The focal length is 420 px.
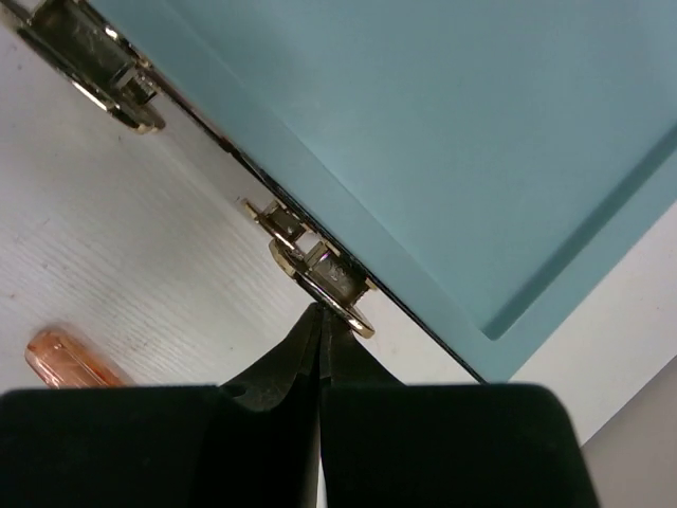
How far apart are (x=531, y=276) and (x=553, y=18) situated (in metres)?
0.057

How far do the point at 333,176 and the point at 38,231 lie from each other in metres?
0.182

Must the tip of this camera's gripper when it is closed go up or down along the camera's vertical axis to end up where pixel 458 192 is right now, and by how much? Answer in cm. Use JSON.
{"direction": "up", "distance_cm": 3.3}

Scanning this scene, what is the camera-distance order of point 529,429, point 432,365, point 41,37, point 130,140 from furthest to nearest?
1. point 432,365
2. point 130,140
3. point 41,37
4. point 529,429

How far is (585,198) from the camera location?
0.332 feet

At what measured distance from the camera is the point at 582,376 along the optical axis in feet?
1.132

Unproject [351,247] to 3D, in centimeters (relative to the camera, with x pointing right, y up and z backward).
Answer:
(0.2, 0.2, -8.5)

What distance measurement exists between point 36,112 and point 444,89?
186mm

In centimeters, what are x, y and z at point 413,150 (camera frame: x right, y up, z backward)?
(1.5, 2.1, -8.4)

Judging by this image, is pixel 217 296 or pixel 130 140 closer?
pixel 130 140

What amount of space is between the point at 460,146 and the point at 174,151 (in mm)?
159

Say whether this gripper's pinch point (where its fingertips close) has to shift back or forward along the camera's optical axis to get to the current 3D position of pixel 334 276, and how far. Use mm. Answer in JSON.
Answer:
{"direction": "back", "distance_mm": 30}

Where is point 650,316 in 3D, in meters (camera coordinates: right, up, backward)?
(0.261, -0.051, -0.349)

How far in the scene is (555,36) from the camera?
86 millimetres

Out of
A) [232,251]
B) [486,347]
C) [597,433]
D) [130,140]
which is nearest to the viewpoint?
[486,347]

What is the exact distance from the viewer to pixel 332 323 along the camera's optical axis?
0.391ft

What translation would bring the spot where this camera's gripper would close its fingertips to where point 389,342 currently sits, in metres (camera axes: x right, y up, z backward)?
(0.037, -0.037, -0.125)

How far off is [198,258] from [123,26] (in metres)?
0.168

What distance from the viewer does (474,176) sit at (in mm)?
90

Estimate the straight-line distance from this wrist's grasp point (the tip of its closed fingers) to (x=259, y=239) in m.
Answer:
0.093

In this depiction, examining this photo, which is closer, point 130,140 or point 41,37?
point 41,37

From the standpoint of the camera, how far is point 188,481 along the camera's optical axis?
30mm

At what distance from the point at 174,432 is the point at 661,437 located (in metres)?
0.453

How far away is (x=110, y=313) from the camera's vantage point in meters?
0.215

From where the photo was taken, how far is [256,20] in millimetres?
68

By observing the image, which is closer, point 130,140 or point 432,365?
point 130,140

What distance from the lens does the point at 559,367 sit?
333 millimetres
